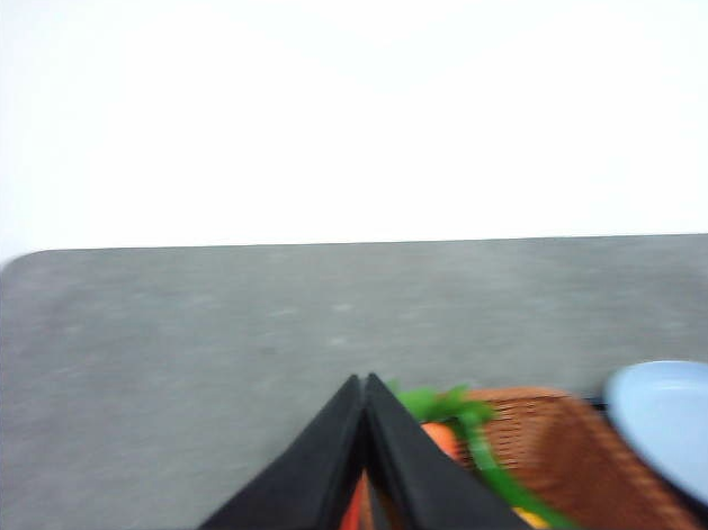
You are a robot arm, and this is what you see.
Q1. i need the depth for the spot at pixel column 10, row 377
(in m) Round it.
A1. 0.50 m.

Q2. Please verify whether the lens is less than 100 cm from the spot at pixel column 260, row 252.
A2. Yes.

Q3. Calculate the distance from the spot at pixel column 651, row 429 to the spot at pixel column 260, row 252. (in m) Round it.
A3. 0.55 m.

